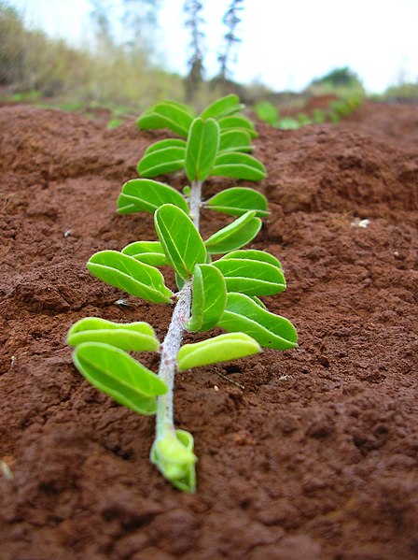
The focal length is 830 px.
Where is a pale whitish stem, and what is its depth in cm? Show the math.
Pixel: (175, 334)
Opposite edges: (160, 437), (198, 180)
Size in pixels = √((198 − 160)² + (437 − 180)²) = 260 px
Real size ≈ 10.4 cm
Depth = focal length × real size ÷ size in pixels = 830 × 10.4 ÷ 260 = 33.2 cm
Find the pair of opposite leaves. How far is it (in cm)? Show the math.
Pixel: (129, 371)
Opposite edges: (73, 358), (259, 349)
Size in pixels = √((259 − 73)² + (358 − 349)²) = 186 px
Real size ≈ 6.8 cm
Depth = focal length × real size ÷ size in pixels = 830 × 6.8 ÷ 186 = 30.3 cm
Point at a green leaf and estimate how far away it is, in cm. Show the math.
Pixel: (119, 376)
Opposite edges: (76, 348), (156, 400)
Size in pixels = √((156 − 76)² + (400 − 348)²) = 95 px
Real size ≈ 3.4 cm
Depth = focal length × real size ÷ size in pixels = 830 × 3.4 ÷ 95 = 29.7 cm
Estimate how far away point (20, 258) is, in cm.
42.4
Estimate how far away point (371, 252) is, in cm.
44.7
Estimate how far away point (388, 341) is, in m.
0.375
